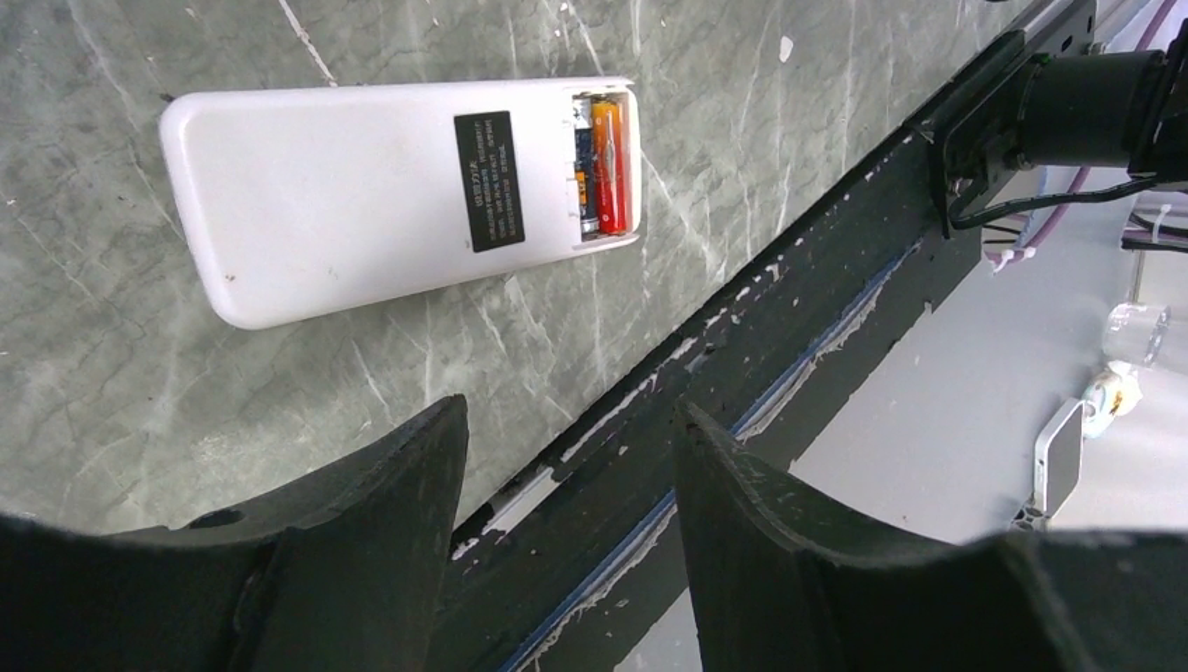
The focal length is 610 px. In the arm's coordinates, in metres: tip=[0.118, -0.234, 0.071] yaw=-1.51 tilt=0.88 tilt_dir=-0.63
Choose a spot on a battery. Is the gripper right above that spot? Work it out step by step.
Battery: at (604, 111)
Where the gripper would land: (458, 354)
Offset right in the picture ≈ 0.044 m
Offset up in the picture ≈ 0.076 m
Picture right, in the arm's axes = (cos(yaw), sin(yaw)) = (cos(-1.51), sin(-1.51)) = (0.061, -0.998)
Picture up, in the arm's axes = (-sin(yaw), cos(yaw)) = (0.998, 0.061)
Move = offset right * picture right + offset up * picture up = 0.044 * (0.061, -0.998) + 0.076 * (0.998, 0.061) = (0.079, -0.039) m
Goal = tip + move = (0.118, -0.234) + (0.079, -0.039) = (0.197, -0.273) m
Length of the move = sqrt(0.079^2 + (-0.039)^2) = 0.088 m
Lined up (within 0.02 m)? 0.088 >= 0.02, so no
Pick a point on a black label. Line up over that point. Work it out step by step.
Black label: at (484, 129)
Where the gripper would land: (458, 354)
Offset right in the picture ≈ 0.000 m
Offset up in the picture ≈ 0.068 m
Picture right, in the arm's axes = (cos(yaw), sin(yaw)) = (cos(-1.51), sin(-1.51)) = (0.061, -0.998)
Picture up, in the arm's axes = (-sin(yaw), cos(yaw)) = (0.998, 0.061)
Move = offset right * picture right + offset up * picture up = 0.000 * (0.061, -0.998) + 0.068 * (0.998, 0.061) = (0.068, 0.004) m
Goal = tip + move = (0.118, -0.234) + (0.068, 0.004) = (0.186, -0.230) m
Length of the move = sqrt(0.068^2 + 0.004^2) = 0.068 m
Already lined up (within 0.02 m)? 0.068 >= 0.02, so no
